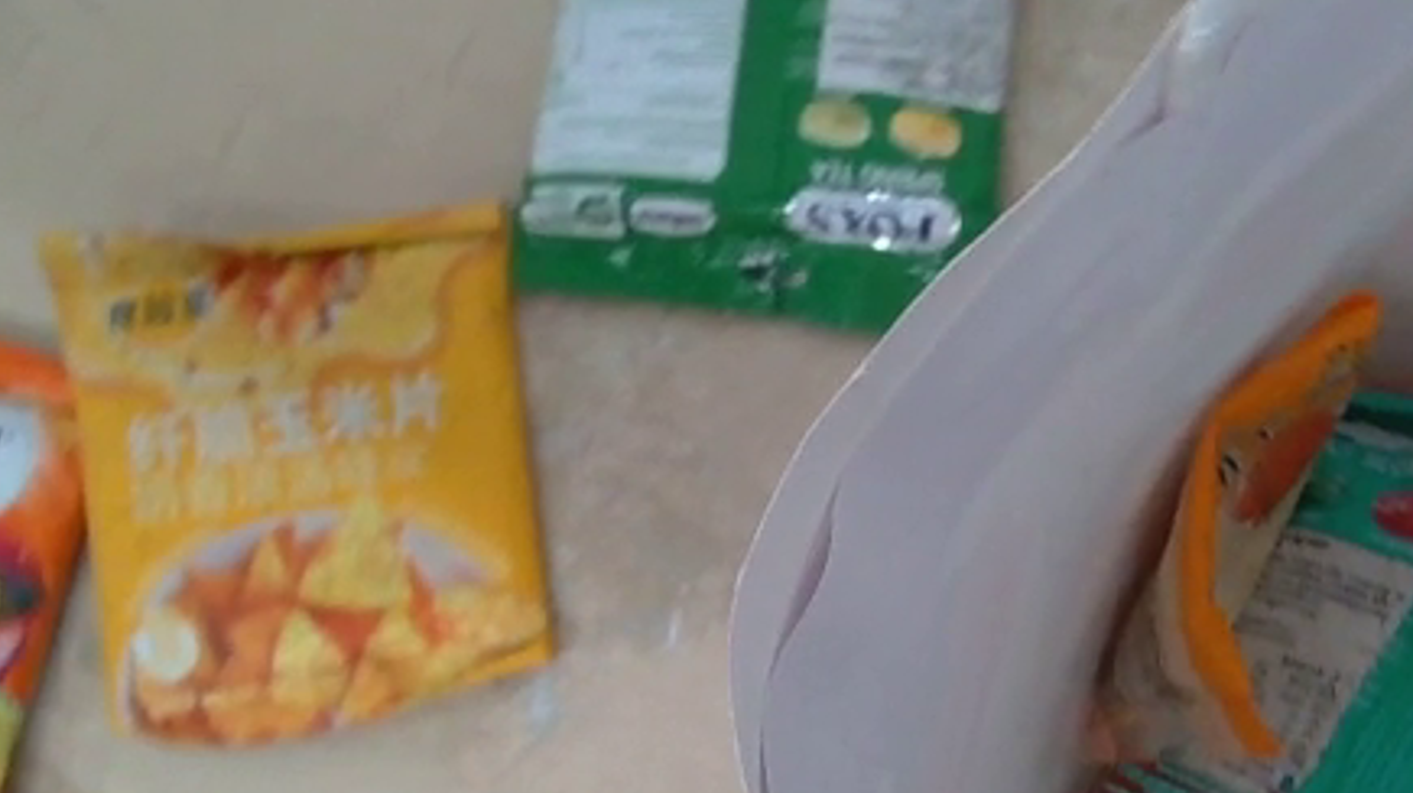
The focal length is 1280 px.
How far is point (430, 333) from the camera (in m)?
0.35
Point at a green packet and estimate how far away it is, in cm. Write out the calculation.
Location: (781, 63)
Opposite edges: (558, 14), (1009, 76)
Size in the image = √((1009 − 558)² + (76 − 14)²) = 455 px
True size ≈ 12.5 cm
Depth = focal length × true size / size in the image = 1280 × 12.5 / 455 = 35.2 cm
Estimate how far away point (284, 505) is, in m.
0.36
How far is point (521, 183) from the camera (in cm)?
37.5
